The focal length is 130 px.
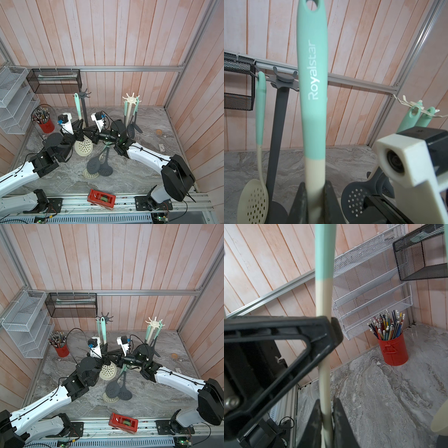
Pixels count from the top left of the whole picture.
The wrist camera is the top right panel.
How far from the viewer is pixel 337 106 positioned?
0.687 m

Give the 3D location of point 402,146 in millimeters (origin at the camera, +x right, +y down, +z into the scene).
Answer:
(42, 21, 90)

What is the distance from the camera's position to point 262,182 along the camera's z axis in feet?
0.755

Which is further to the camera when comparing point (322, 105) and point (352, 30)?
point (352, 30)

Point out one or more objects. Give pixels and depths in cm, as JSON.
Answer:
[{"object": "dark grey utensil rack", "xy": [283, 79], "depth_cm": 17.5}, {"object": "teal handle", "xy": [312, 67], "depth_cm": 6.1}]

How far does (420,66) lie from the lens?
2.377 ft

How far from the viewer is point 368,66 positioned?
2.198ft

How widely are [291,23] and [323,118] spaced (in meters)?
0.503

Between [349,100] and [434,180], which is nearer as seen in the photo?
[434,180]

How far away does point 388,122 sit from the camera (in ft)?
2.757

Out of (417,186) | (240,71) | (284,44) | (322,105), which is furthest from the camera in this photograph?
(284,44)

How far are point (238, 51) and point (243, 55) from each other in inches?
1.53

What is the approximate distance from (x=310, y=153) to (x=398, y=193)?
9.2 centimetres

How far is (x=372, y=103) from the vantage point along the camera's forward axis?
796mm

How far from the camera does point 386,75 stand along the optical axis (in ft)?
2.446

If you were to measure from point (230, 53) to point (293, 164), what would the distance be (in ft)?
1.500

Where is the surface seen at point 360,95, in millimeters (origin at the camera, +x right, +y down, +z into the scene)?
(129, -84, 730)

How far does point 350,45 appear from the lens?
1.910ft
